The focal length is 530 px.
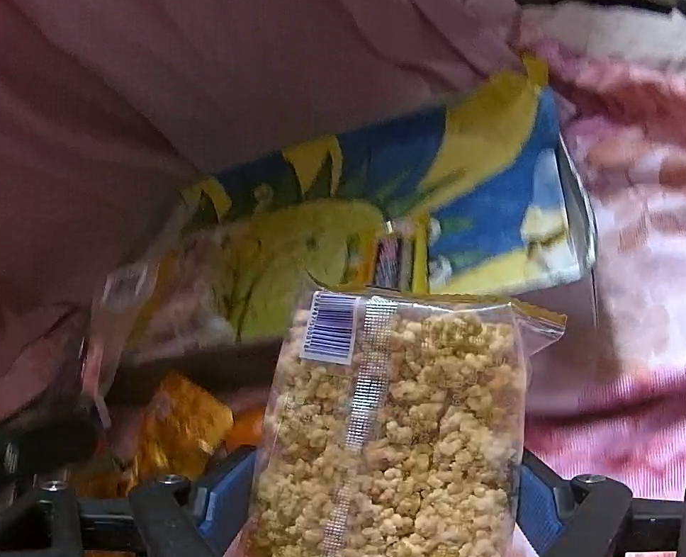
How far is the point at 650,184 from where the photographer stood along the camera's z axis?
29.2 cm

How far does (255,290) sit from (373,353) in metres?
0.25

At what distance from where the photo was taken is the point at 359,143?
45.1 cm

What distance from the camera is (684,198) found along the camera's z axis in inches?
10.44

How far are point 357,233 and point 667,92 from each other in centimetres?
23.4

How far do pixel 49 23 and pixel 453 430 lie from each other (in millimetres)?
477

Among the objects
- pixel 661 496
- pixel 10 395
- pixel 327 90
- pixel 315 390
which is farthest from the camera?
pixel 327 90

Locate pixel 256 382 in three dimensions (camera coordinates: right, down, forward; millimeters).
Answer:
(-47, 56, 282)

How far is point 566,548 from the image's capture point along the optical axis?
2.53 inches

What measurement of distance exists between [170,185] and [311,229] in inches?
8.24

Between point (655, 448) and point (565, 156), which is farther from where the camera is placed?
point (565, 156)

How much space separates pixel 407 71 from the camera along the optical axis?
0.48 m

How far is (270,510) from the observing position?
113 millimetres

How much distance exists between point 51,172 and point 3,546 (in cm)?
49.0

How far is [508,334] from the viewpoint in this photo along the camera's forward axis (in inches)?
4.93

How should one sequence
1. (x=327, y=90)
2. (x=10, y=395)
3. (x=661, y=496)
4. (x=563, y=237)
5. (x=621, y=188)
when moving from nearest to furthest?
(x=661, y=496) → (x=563, y=237) → (x=621, y=188) → (x=10, y=395) → (x=327, y=90)

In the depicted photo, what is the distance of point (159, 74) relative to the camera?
1.550 feet

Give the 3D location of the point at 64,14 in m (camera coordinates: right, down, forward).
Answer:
(-0.254, -0.244, 0.390)

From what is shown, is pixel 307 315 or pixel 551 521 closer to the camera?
pixel 551 521

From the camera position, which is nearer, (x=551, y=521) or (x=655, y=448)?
(x=551, y=521)

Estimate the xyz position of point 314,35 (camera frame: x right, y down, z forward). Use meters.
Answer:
(-0.031, -0.243, 0.490)

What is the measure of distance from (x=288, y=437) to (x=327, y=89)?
0.45 m

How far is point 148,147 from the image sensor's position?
515mm
